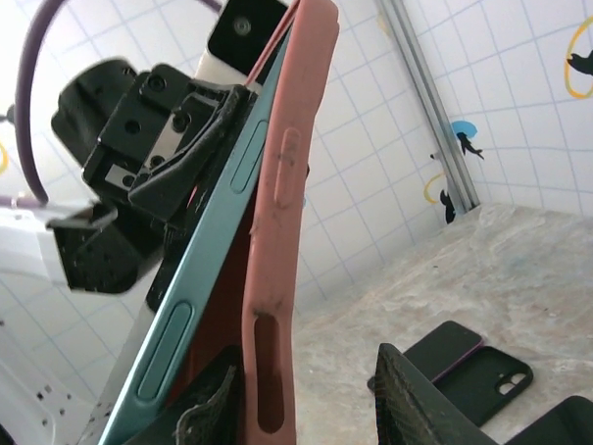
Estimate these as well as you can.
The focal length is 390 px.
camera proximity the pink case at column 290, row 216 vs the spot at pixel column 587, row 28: the pink case at column 290, row 216
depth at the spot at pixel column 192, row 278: 3.0 inches
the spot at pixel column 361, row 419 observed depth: 17.8 inches
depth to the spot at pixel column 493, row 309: 20.1 inches
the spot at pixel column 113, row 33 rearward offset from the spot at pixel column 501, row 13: 3.6 inches
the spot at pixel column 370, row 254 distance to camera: 33.4 inches
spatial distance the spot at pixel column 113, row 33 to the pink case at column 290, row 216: 28.9 inches
